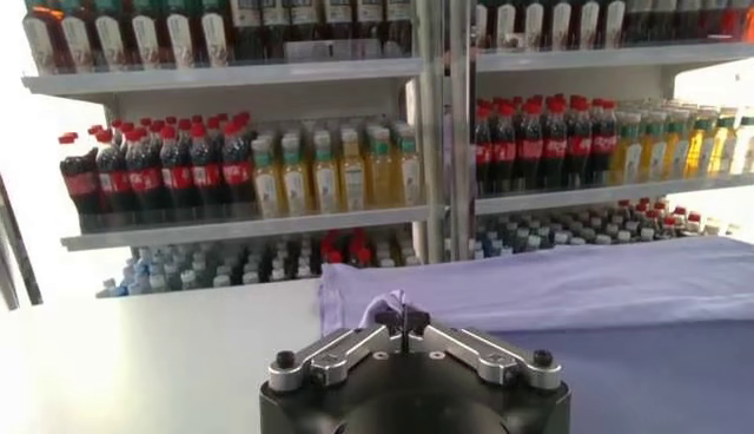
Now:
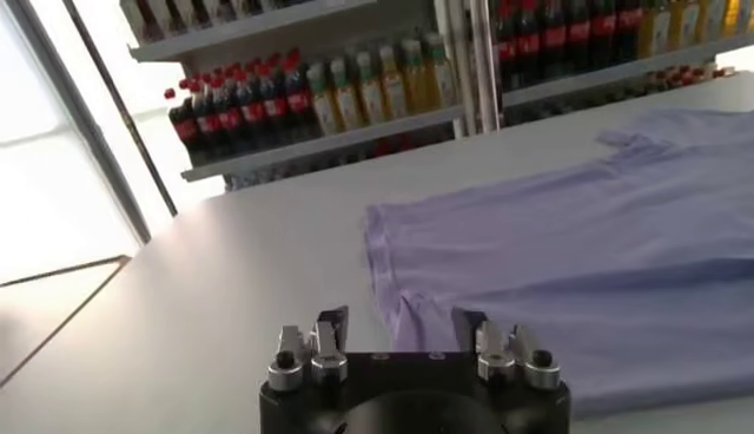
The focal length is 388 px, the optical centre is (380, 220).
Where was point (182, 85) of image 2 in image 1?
[90, 131]
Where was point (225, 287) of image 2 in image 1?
out of view
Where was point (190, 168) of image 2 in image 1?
[77, 234]
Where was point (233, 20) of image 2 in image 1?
[171, 68]
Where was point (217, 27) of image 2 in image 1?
[149, 72]
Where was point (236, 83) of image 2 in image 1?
[162, 139]
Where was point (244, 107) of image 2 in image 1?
[165, 170]
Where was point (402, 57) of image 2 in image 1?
[366, 143]
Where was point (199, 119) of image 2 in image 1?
[102, 175]
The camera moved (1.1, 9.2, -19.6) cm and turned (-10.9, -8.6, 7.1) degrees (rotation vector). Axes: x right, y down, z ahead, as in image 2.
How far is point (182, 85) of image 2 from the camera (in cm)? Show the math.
Match in image 1: (90, 131)
Lens distortion: small
Corrected for the turn = (90, 131) rotated by (10.9, 8.6, -7.1) degrees = (148, 94)
Disparity in x = 148 - 182 = -34 px
Pixels from centre = 148 - 380 = -232 px
Depth = (focal length * move right - pixels from centre * move ahead) / disparity = (388 * 1.1 - (-232) * (-19.6)) / (-34) = (426.8 - 4547.2) / (-34) = -4120.4 / (-34) = 121.2 cm
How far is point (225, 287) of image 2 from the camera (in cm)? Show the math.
Match in image 1: out of view, so can't triangulate
Depth ≈ 42.5 cm
